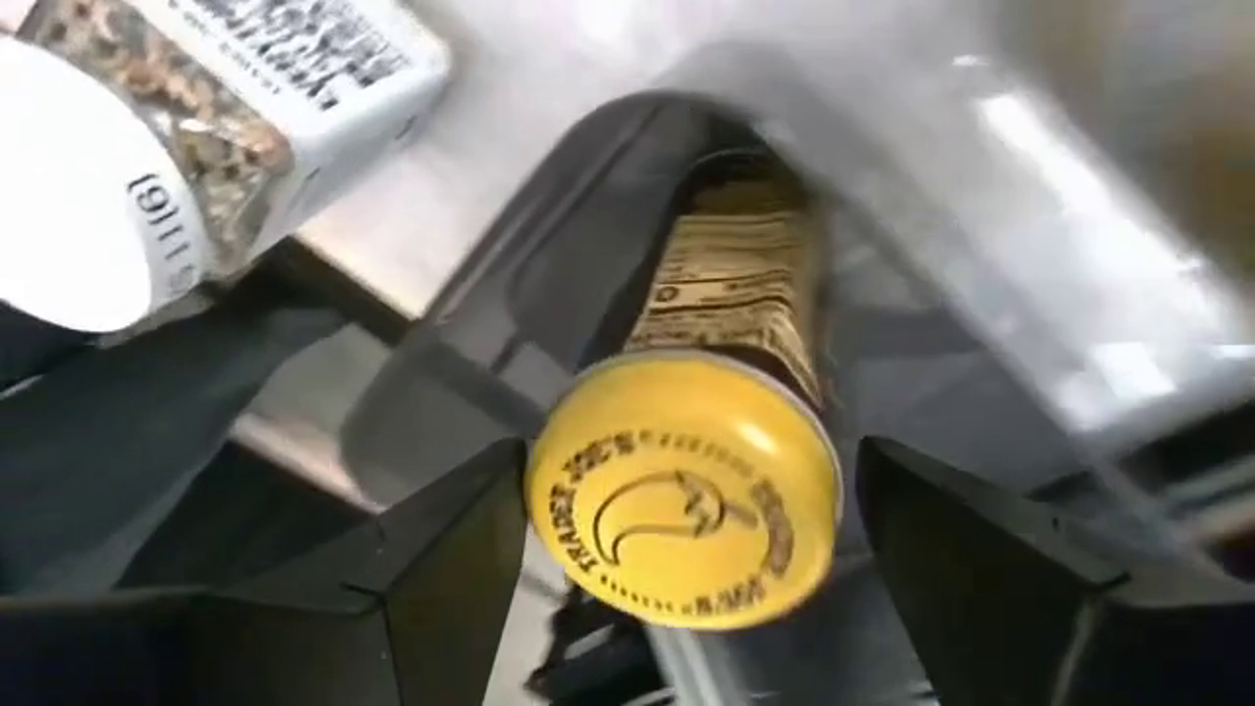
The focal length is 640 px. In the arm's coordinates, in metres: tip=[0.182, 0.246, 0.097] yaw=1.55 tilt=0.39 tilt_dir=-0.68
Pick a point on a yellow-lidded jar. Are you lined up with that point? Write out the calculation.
Yellow-lidded jar: at (683, 516)
Going straight down, the gripper lands at: (700, 462)
Error right in the image ≈ 0.000 m
Error up in the image ≈ 0.007 m (measured in the arm's xy plane; from this camera angle, the point appears below the landing spot)
Image right, in the arm's axes = (cos(yaw), sin(yaw)) = (cos(1.55), sin(1.55)) = (0.021, 1.000)
Image up, in the arm's axes = (-sin(yaw), cos(yaw)) = (-1.000, 0.021)
Move = error right × image right + error up × image up = 0.000 × (0.021, 1.000) + 0.007 × (-1.000, 0.021) = (-0.007, 0.000) m
Target = tip + move = (0.182, 0.246) + (-0.007, 0.000) = (0.175, 0.246) m
Length of the move = √((-0.007)² + 0.000²) = 0.007 m
Lined up (within 0.02 m)? 0.007 < 0.02, so yes
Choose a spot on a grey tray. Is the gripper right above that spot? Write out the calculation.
Grey tray: at (491, 334)
Going straight down, the gripper lands at: (700, 462)
Error right in the image ≈ -0.092 m
Error up in the image ≈ -0.057 m (measured in the arm's xy plane; from this camera angle, the point appears above the landing spot)
Image right, in the arm's axes = (cos(yaw), sin(yaw)) = (cos(1.55), sin(1.55)) = (0.021, 1.000)
Image up, in the arm's axes = (-sin(yaw), cos(yaw)) = (-1.000, 0.021)
Move = error right × image right + error up × image up = -0.092 × (0.021, 1.000) + (-0.057) × (-1.000, 0.021) = (0.055, -0.093) m
Target = tip + move = (0.182, 0.246) + (0.055, -0.093) = (0.237, 0.153) m
Length of the move = √(0.055² + (-0.093)²) = 0.108 m
Lined up (within 0.02 m)? 0.108 ≥ 0.02, so no
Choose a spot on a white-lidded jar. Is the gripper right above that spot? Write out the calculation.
White-lidded jar: at (138, 140)
Going straight down, the gripper lands at: (700, 462)
Error right in the image ≈ -0.087 m
Error up in the image ≈ 0.049 m
Image right, in the arm's axes = (cos(yaw), sin(yaw)) = (cos(1.55), sin(1.55)) = (0.021, 1.000)
Image up, in the arm's axes = (-sin(yaw), cos(yaw)) = (-1.000, 0.021)
Move = error right × image right + error up × image up = -0.087 × (0.021, 1.000) + 0.049 × (-1.000, 0.021) = (-0.051, -0.086) m
Target = tip + move = (0.182, 0.246) + (-0.051, -0.086) = (0.131, 0.160) m
Length of the move = √((-0.051)² + (-0.086)²) = 0.100 m
Lined up (within 0.02 m)? 0.100 ≥ 0.02, so no
